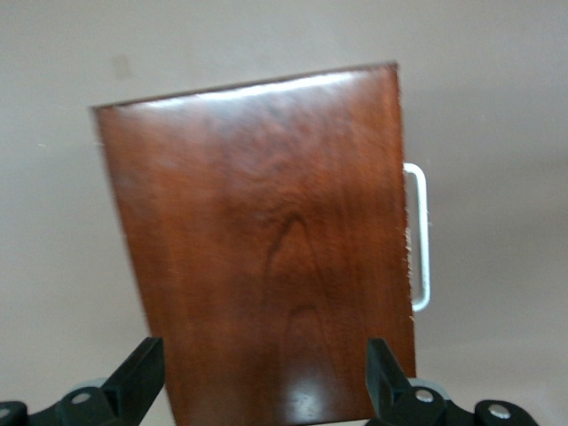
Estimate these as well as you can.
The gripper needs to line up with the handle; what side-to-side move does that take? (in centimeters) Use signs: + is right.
22.8
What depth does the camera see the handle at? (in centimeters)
54.3
